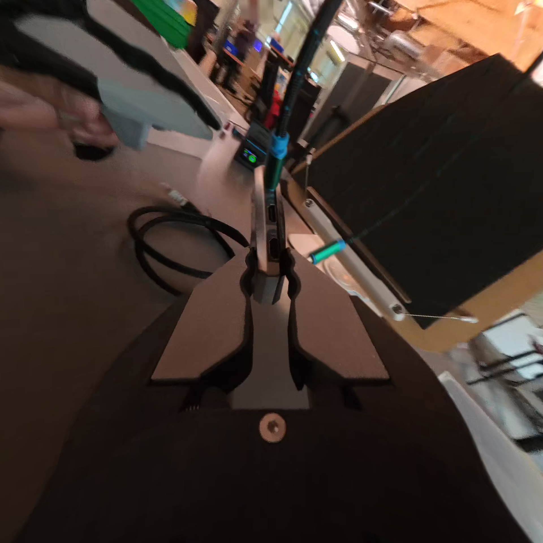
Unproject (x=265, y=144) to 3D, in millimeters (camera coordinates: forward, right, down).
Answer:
(564, -14, -313)

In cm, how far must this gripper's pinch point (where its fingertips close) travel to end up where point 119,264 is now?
14.4

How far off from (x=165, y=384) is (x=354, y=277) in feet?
0.981

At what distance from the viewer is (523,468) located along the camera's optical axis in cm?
20.5

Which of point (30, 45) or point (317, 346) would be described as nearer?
point (317, 346)

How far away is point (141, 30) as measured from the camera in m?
0.146

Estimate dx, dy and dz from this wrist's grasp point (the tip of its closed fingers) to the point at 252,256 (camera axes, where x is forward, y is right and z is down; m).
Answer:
(-0.026, -0.010, 0.006)

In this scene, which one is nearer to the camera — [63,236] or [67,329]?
[67,329]

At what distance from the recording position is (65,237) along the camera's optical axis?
190 mm

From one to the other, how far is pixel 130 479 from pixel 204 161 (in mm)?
481

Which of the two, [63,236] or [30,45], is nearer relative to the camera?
[30,45]

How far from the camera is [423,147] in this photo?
337mm

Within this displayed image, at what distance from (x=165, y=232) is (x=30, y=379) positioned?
17.0cm

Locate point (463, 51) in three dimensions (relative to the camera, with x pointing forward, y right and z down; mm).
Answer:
(4298, 3621, -4154)

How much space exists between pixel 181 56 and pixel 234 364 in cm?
61.1

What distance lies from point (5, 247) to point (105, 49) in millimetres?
146

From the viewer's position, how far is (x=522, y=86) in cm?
37.7

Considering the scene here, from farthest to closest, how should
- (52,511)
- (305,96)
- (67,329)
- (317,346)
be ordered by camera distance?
(305,96), (67,329), (317,346), (52,511)

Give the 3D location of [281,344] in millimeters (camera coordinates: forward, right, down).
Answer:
(259, 12, 83)

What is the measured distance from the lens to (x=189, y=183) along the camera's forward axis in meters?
0.359

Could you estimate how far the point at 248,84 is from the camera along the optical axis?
16.302 feet

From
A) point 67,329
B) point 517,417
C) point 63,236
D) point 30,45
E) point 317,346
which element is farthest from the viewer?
point 517,417

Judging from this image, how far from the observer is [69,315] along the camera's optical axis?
0.157m

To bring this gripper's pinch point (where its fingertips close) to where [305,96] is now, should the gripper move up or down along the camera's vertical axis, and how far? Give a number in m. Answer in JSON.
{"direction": "up", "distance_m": 1.223}

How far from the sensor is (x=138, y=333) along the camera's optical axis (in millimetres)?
176

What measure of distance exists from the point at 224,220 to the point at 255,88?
568.4cm

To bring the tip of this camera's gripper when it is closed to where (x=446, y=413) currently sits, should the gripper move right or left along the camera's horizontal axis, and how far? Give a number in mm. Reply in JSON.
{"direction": "right", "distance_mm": 44}
